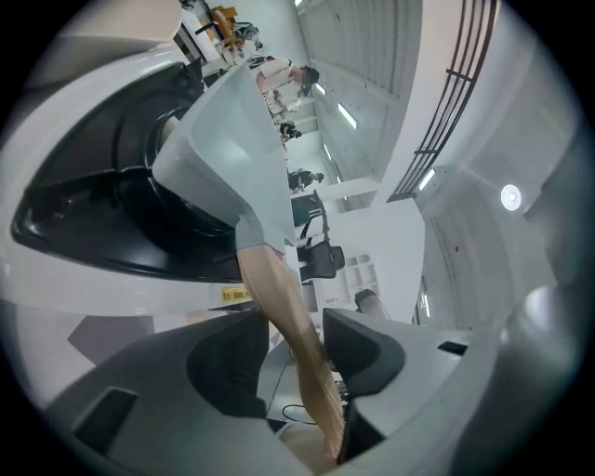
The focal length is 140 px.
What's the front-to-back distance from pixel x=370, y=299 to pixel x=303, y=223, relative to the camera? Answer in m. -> 1.98 m
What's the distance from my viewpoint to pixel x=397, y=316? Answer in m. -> 2.48 m
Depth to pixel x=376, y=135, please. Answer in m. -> 2.36 m
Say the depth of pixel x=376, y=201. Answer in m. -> 3.16 m
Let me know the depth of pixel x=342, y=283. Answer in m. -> 2.89 m
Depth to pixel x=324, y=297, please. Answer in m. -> 2.87 m
